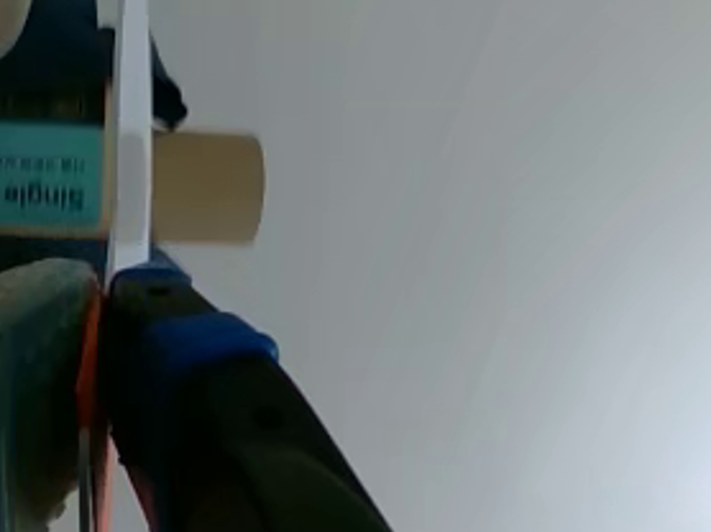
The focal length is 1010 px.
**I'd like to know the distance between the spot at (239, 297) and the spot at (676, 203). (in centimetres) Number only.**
58.0

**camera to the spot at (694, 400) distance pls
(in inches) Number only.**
63.4

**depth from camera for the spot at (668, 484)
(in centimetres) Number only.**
176.0

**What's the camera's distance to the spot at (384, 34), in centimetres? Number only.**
114.1

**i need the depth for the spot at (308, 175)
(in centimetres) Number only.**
126.0

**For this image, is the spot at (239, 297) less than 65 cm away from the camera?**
No

